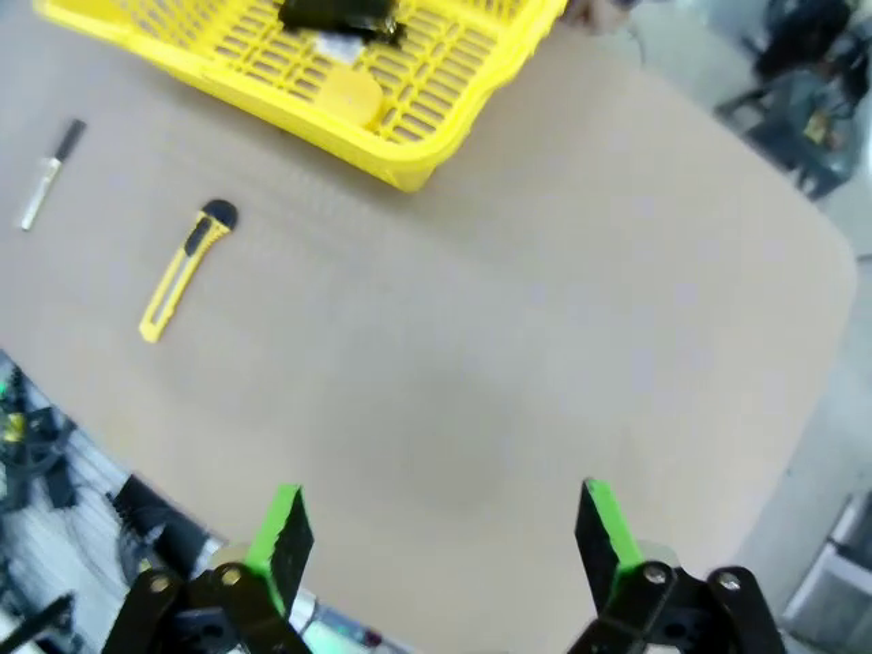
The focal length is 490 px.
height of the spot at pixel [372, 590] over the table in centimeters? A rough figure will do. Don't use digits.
zero centimetres
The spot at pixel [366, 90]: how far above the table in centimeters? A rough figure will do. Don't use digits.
three centimetres
